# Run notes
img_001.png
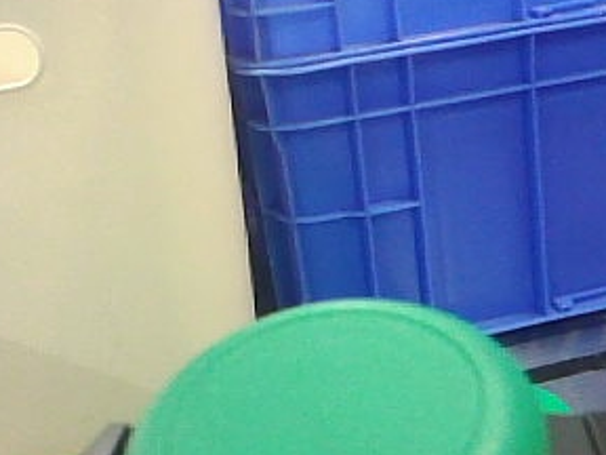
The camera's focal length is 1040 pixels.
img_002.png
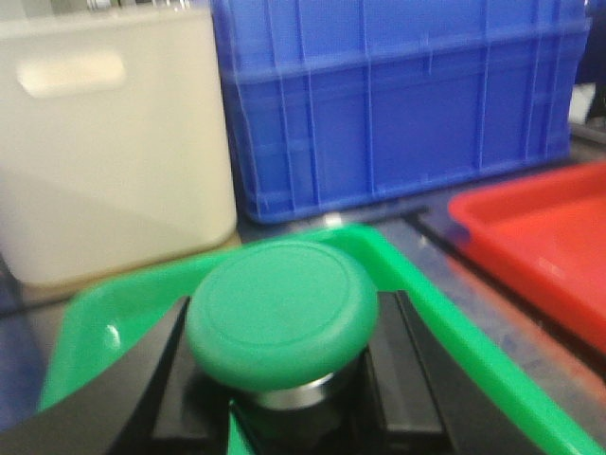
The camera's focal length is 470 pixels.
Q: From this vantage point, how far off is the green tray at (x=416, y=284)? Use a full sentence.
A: In this image, the depth of the green tray at (x=416, y=284) is roughly 34.0cm.
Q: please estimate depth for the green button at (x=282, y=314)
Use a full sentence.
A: Measured from the camera, the green button at (x=282, y=314) is 8.5cm away.
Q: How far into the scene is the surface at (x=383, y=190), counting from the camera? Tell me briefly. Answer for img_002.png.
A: From the lens, the surface at (x=383, y=190) is about 53.9cm away.
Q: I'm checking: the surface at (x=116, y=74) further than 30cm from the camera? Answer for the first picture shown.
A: Yes.
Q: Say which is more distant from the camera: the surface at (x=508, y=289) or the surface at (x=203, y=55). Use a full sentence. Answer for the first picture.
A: Between the surface at (x=203, y=55) and the surface at (x=508, y=289), the one that lies farther from the camera is the surface at (x=508, y=289).
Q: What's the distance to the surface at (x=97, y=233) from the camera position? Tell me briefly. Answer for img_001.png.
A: The surface at (x=97, y=233) is at a depth of 46.2cm.
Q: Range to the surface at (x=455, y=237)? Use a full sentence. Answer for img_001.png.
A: By my estimate, the surface at (x=455, y=237) is 53.6cm from the camera.
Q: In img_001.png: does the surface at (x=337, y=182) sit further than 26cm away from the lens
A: Yes.
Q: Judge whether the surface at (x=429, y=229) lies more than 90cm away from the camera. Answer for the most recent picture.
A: No.
